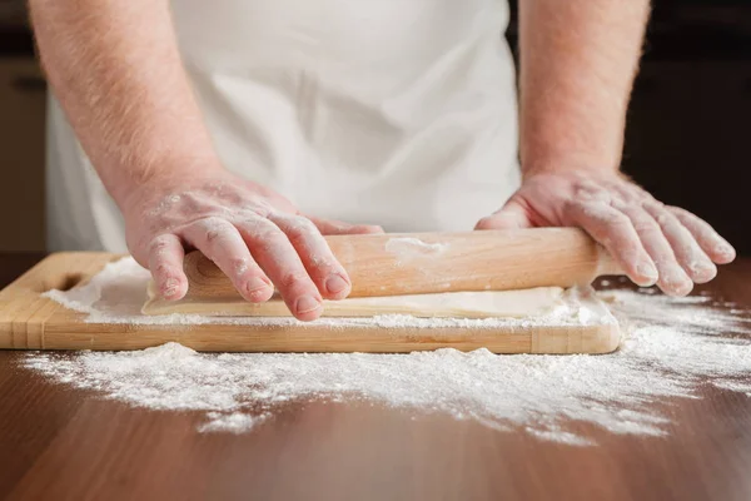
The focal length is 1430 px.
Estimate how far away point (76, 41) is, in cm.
94.1
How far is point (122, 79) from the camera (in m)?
0.932
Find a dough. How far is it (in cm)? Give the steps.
Location: (379, 306)
Edge pixels: (143, 309), (560, 302)
Size in pixels = √((560 - 143)² + (309 - 302)²) = 417 px
True size ≈ 24.1 cm
Depth = focal length · true size / size in pixels = 1430 · 24.1 / 417 = 82.6 cm
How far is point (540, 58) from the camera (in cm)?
105.8
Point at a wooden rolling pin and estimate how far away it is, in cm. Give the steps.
Location: (444, 262)
Edge pixels: (189, 273), (610, 258)
Size in pixels = √((610 - 189)² + (273 - 258)²) = 421 px
True size ≈ 25.2 cm
Depth = focal length · true size / size in pixels = 1430 · 25.2 / 421 = 85.6 cm
